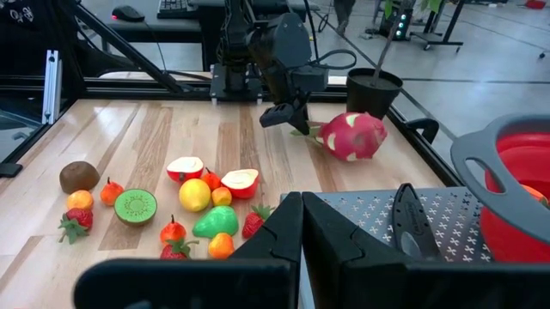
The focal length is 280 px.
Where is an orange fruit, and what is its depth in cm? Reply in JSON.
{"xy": [81, 198], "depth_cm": 37.1}
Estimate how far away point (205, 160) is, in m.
0.496
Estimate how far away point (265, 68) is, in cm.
48.1
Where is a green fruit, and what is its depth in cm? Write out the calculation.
Pixel: (218, 222)
Edge pixels: (195, 225), (236, 218)
Apparent span = √((236 − 195)² + (225 − 218)²) = 42 px
Actual span ≈ 5.6 cm
Depth = focal length × actual span ÷ apparent span = 280 × 5.6 ÷ 42 = 37.3 cm
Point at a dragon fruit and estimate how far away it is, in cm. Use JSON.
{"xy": [352, 136], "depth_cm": 46.9}
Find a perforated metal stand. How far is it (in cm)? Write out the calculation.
Pixel: (54, 68)
Edge pixels: (50, 124), (54, 50)
Apparent span = √((54 − 50)² + (124 − 50)²) = 74 px
Actual span ≈ 15.3 cm
Depth = focal length × actual span ÷ apparent span = 280 × 15.3 ÷ 74 = 57.9 cm
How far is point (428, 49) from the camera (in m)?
4.513
